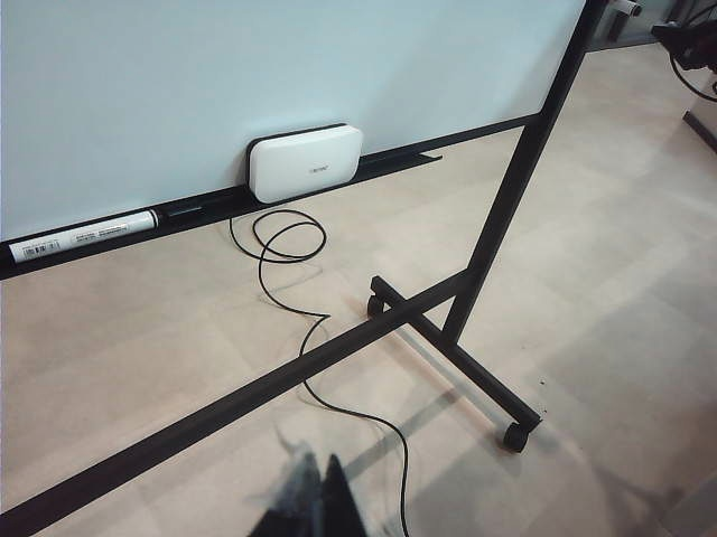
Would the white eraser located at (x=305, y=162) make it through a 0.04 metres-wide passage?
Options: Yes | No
No
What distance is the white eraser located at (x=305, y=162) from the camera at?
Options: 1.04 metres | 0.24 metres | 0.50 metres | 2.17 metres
0.50 metres
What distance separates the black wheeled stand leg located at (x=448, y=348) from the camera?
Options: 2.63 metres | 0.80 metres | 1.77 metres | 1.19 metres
1.19 metres
